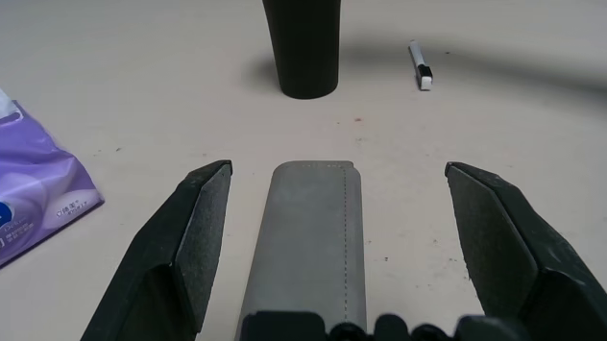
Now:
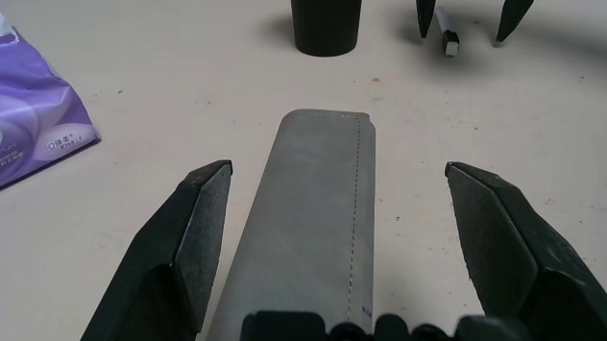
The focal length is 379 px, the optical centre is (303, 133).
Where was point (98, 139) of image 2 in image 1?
[102, 201]
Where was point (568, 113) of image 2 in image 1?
[535, 140]
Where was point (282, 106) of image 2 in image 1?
[273, 154]
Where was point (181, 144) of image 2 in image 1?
hidden
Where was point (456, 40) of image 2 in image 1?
[430, 75]
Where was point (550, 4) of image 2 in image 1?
[515, 30]
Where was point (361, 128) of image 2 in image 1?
[346, 176]
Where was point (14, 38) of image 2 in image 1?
[19, 116]
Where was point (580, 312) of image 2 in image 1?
on the gripper
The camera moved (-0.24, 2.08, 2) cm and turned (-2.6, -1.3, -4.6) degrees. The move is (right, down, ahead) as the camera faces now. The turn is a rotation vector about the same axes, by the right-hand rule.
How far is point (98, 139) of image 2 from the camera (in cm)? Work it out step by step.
In image 1: (102, 201)
Lens distortion: small
Corrected for the turn = (102, 201) rotated by (2.6, 1.3, 4.6) degrees = (110, 167)
Shift in y = 167 - 139 = 28 px
Pixels from centre = 167 - 133 = 34 px
Depth = (focal length * move down - pixels from centre * move ahead) / shift = (379 * 2.08 - 34 * 2) / 28 = (788.32 - 68) / 28 = 720.32 / 28 = 25.7 cm
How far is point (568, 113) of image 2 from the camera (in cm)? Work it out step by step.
In image 1: (535, 140)
Lens distortion: small
Corrected for the turn = (535, 140) rotated by (2.6, 1.3, 4.6) degrees = (546, 142)
Shift in y = 142 - 113 = 29 px
Pixels from centre = 142 - 133 = 9 px
Depth = (focal length * move down - pixels from centre * move ahead) / shift = (379 * 2.08 - 9 * 2) / 29 = (788.32 - 18) / 29 = 770.32 / 29 = 26.6 cm
